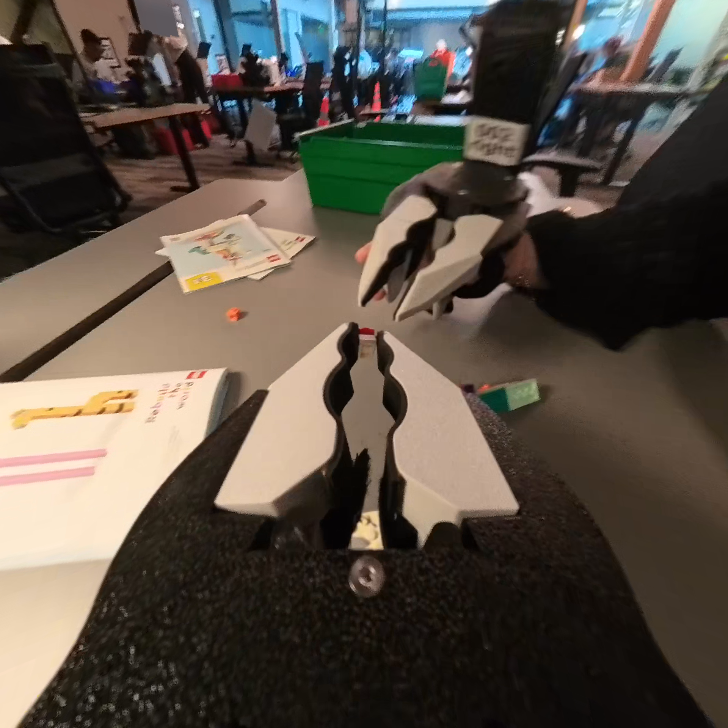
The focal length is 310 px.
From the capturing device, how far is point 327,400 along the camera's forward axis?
0.303 ft

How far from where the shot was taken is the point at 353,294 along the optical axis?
33.4 cm

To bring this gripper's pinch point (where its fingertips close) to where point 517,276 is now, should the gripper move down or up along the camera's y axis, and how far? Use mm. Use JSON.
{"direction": "up", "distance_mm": 68}

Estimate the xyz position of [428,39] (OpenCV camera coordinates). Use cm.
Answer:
(98.4, -493.9, 465.1)

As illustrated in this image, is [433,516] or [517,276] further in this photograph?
[517,276]

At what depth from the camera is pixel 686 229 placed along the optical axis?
0.824 feet

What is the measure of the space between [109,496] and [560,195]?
1388 mm

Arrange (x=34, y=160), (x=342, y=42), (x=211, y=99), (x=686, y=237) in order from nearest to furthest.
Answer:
(x=686, y=237), (x=34, y=160), (x=211, y=99), (x=342, y=42)

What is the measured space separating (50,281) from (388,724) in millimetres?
501

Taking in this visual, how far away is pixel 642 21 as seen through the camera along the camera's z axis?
413.7 cm

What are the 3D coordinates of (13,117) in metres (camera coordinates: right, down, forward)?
(-1.461, -1.028, 1.275)

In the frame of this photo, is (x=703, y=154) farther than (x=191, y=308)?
Yes

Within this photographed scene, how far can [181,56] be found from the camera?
3773 mm

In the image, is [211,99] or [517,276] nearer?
[517,276]

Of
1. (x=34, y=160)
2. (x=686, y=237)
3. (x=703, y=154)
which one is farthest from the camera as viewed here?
(x=34, y=160)

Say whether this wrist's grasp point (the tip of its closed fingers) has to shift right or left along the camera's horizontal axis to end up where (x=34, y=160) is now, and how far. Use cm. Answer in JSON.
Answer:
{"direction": "left", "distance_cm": 149.6}

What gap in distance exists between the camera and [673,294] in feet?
0.864

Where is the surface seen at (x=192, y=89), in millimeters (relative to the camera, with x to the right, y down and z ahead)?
(-2127, -3393, 3777)

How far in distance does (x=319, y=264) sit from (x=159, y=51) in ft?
19.139

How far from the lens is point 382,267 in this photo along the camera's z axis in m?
0.171

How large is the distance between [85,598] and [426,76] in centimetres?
430.8

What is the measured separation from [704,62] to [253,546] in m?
7.267

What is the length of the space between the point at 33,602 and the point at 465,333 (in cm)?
31.8

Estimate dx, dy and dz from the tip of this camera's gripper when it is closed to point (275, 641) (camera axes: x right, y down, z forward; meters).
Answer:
(-0.013, 0.054, -0.109)

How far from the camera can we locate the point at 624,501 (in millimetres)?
175

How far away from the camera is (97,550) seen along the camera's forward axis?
0.154 m

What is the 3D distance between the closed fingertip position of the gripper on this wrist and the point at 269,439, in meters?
0.085
